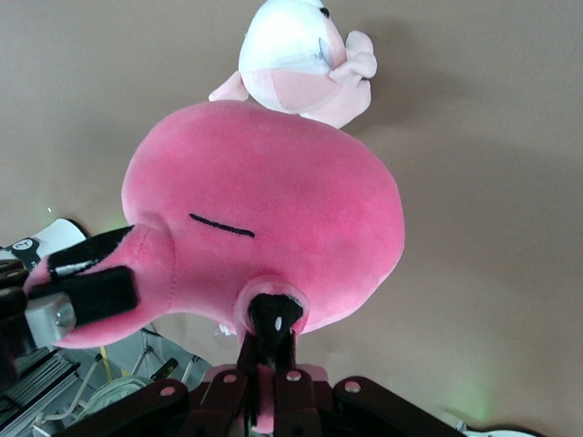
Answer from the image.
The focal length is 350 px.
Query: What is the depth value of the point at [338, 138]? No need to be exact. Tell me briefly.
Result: The point at [338, 138] sits about 20 centimetres away.
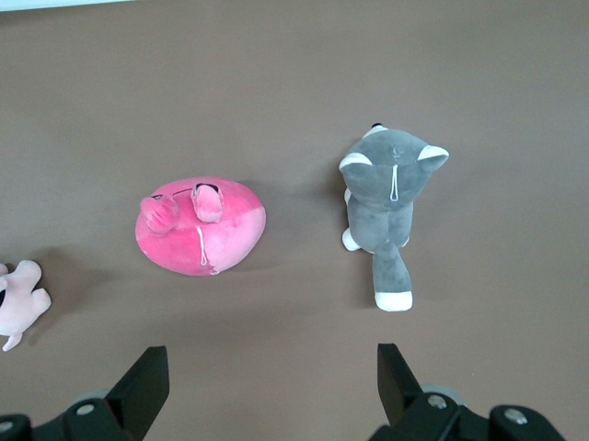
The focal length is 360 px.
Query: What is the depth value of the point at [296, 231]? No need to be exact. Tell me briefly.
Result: The point at [296, 231] sits about 61 centimetres away.
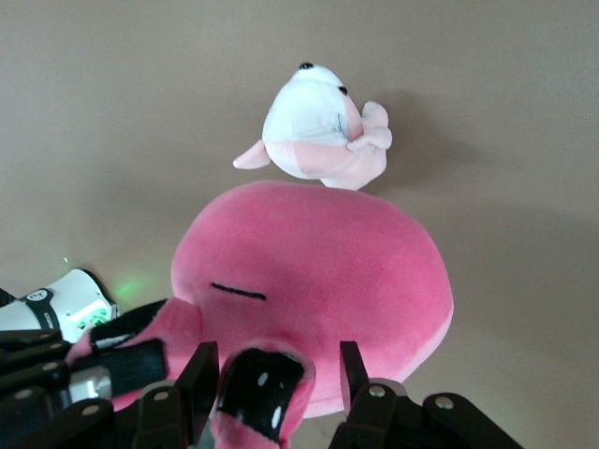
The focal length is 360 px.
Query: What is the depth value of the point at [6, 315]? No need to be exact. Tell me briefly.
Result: The point at [6, 315] sits about 73 centimetres away.
